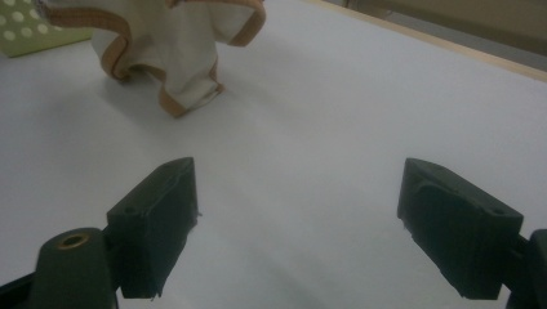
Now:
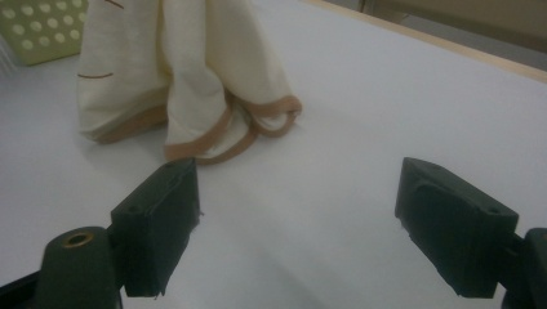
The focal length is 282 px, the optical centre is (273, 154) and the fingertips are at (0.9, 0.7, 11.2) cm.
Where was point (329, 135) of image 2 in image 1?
[323, 129]
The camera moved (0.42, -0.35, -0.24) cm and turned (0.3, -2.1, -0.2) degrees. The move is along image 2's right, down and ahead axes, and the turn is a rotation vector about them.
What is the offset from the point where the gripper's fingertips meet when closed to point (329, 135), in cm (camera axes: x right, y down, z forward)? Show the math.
Match in image 1: (323, 129)
Lens distortion: small
Corrected for the turn = (323, 129) rotated by (-0.3, 2.1, 0.2) degrees = (334, 131)
Shift in x = 334 - 329 = 5 px, too small to triangulate
Depth by eye ~ 23.8 cm
Right of the camera = (x - centre x) * depth / focal length = (329 - 273) * 23.8 / 282 = 4.7 cm
Down from the camera = (y - centre y) * depth / focal length = (135 - 154) * 23.8 / 282 = -1.6 cm
Offset = (right, down, depth) - fingertips = (4.7, -1.6, 23.8) - (0.9, 0.7, 11.2) = (3.8, -2.3, 12.6) cm
If I closed now, would that point be between the fingertips? no
